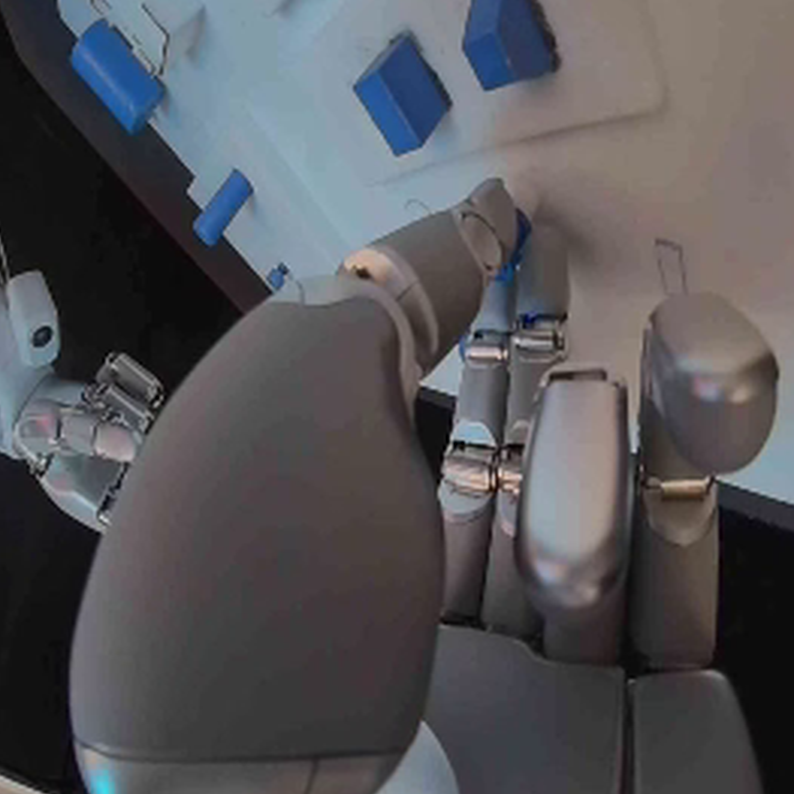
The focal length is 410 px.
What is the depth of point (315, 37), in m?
0.11
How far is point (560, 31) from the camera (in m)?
0.07
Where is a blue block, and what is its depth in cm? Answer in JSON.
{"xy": [400, 89], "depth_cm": 9.6}
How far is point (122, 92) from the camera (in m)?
0.19
